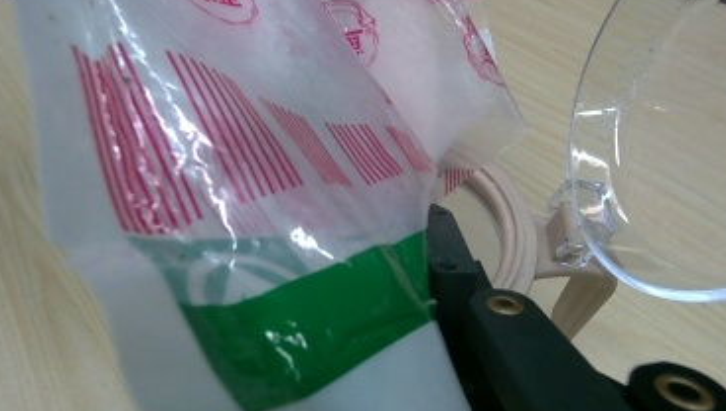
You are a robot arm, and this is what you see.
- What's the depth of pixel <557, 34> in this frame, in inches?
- Its depth is about 13.5in.
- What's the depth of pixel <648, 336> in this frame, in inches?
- Its depth is about 7.7in.
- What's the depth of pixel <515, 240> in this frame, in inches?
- Its depth is about 4.8in.
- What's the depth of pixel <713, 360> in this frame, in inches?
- Its depth is about 7.5in.
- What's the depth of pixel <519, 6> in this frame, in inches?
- Its depth is about 14.6in.
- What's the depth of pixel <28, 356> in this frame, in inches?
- Its depth is about 7.8in.
